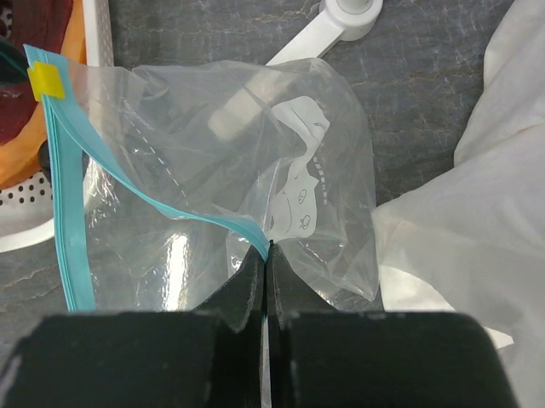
How far from the camera would you say the surface at x=467, y=247 is? (in inches) Roughly is fine. Format: JSON Answer: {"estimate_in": 7}
For this photo, is the surface at x=81, y=359 or the surface at x=96, y=48 closer to the camera? Format: JSON Answer: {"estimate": "surface at x=81, y=359"}
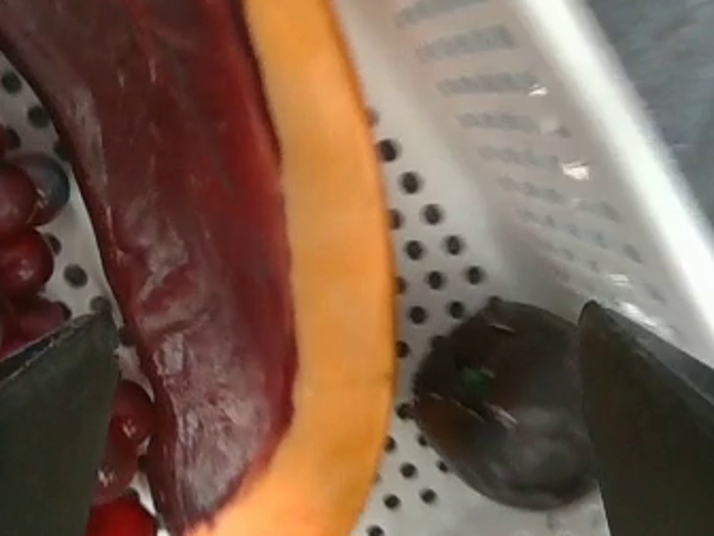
How far from the camera would you say the surface at x=600, y=517 is? (in inches) Roughly is fine. Format: JSON Answer: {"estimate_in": 10}
For this photo, is the surface at x=207, y=22 or the surface at x=494, y=307 closer to the camera? Format: JSON Answer: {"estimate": "surface at x=207, y=22"}
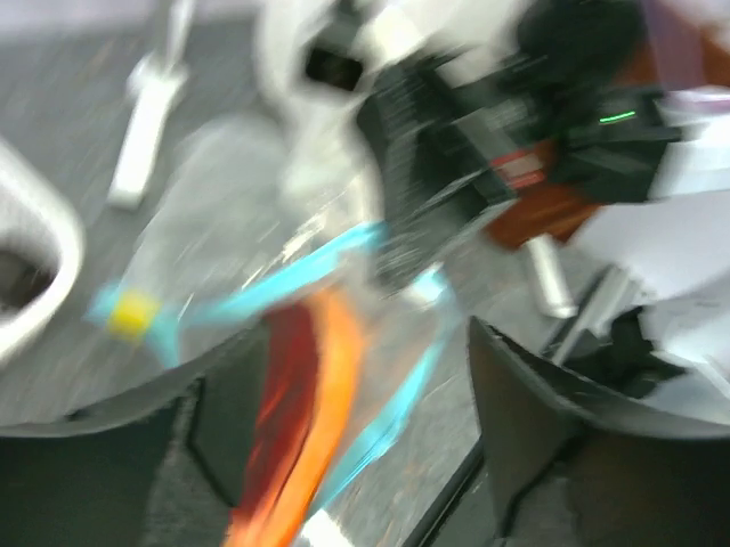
How far from the camera would you say the surface at x=582, y=57 is? (in inches) Roughly is fine. Format: JSON Answer: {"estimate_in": 10}
For this photo, is the surface at x=528, y=274 or the surface at x=371, y=113 closer to the camera? Format: JSON Answer: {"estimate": "surface at x=371, y=113"}
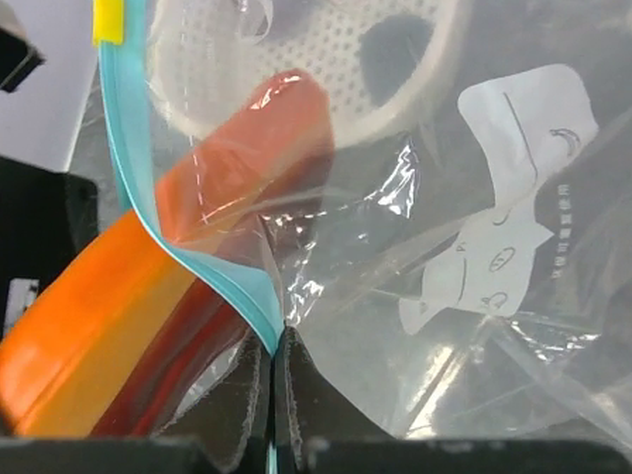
How far from the camera would you say the surface at x=452, y=271 is? (in inches) Roughly is fine. Format: JSON Answer: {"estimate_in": 13}
For this photo, is the surface at x=124, y=462 or the surface at x=615, y=171 closer to the camera? Format: JSON Answer: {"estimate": "surface at x=124, y=462"}
